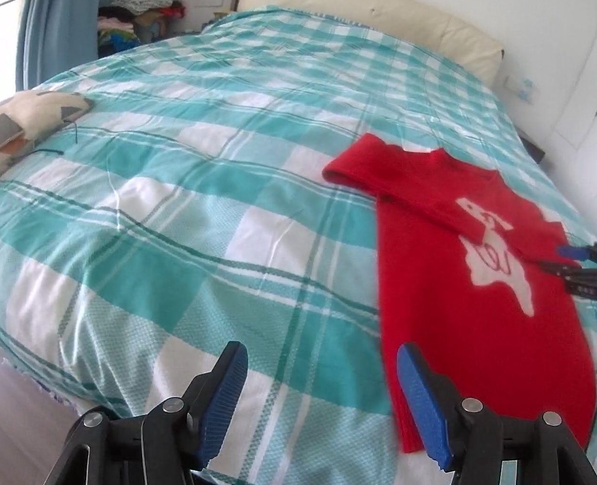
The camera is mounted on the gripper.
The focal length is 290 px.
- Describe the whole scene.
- A bed with a teal and white checked cover fills most of the view, with a red knitted garment spread out on it and a pale headboard at the far end. Black and blue gripper fingers reach in from the bottom, and part of another gripper shows at the right edge. A curtain and a pile of clothes are in the upper left.
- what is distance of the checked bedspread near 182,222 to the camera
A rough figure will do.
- 266 mm
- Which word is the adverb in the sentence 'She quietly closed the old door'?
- Quietly
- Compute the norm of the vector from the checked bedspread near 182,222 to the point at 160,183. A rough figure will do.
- 78 mm
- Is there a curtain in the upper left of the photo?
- Yes, a blue-grey curtain hangs there.
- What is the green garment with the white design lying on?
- The garment is red; it's on a bed.
